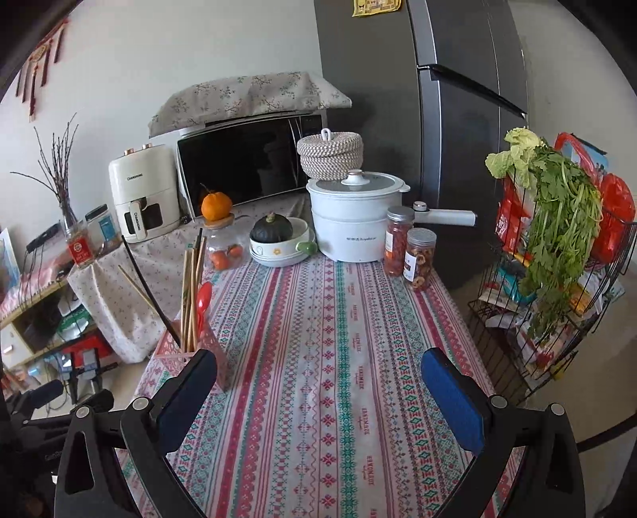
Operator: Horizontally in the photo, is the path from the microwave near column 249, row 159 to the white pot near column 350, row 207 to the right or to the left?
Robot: Right
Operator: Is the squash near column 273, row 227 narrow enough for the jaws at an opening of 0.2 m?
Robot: Yes
